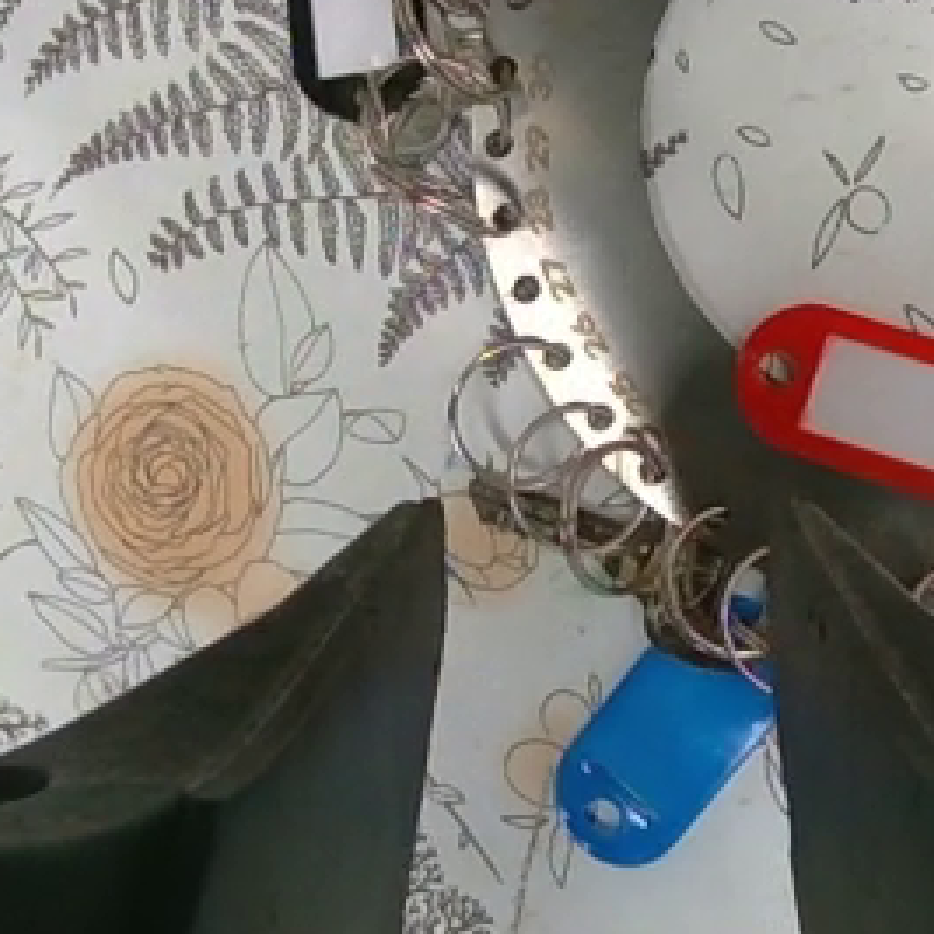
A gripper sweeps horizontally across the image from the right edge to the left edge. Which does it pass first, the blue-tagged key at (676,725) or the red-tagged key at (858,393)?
the red-tagged key
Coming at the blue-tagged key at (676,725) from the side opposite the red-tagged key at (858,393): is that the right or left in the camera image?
left
